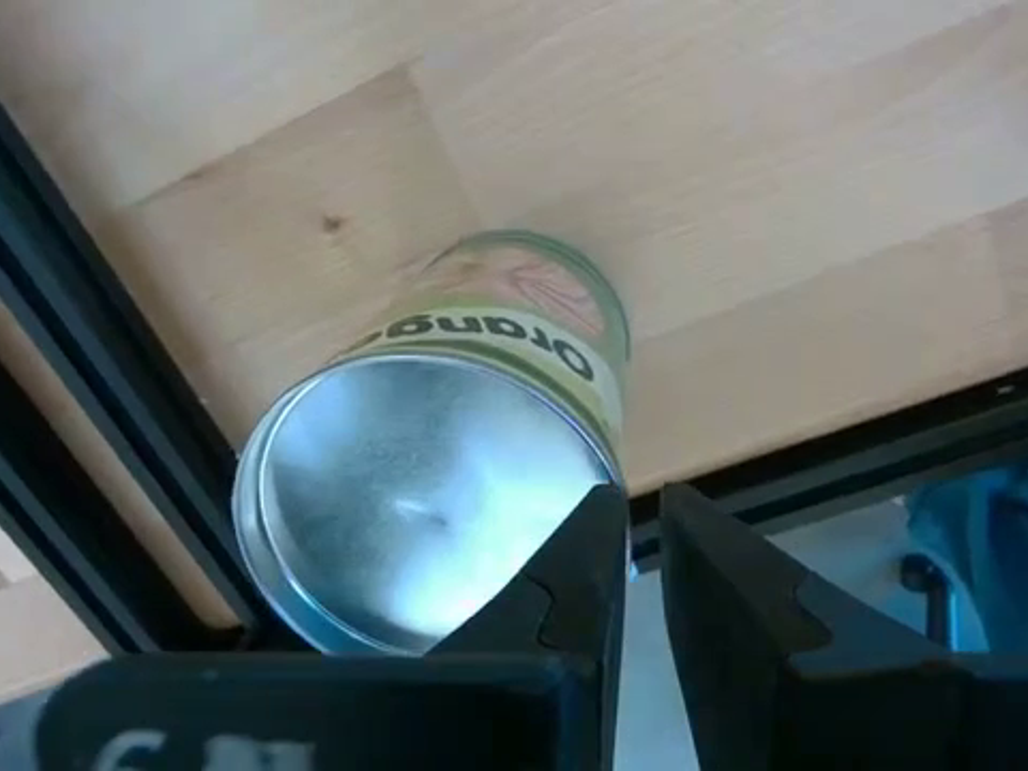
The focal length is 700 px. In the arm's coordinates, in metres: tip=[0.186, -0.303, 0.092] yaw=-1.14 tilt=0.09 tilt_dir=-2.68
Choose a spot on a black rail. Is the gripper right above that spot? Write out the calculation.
Black rail: pixel (31, 450)
Where the gripper would land: (613, 388)
Gap right in the image ≈ -0.184 m
Gap up in the image ≈ -0.046 m
Image right, in the arm's axes = (cos(yaw), sin(yaw)) = (cos(-1.14), sin(-1.14)) = (0.418, -0.909)
Image up, in the arm's axes = (-sin(yaw), cos(yaw)) = (0.909, 0.418)
Move = gap right × image right + gap up × image up = -0.184 × (0.418, -0.909) + (-0.046) × (0.909, 0.418) = (-0.119, 0.148) m
New position = tip + move = (0.186, -0.303) + (-0.119, 0.148) = (0.067, -0.155) m
Distance to move = √((-0.119)² + 0.148²) = 0.190 m
Lined up (within 0.02 m)? 0.190 ≥ 0.02, so no
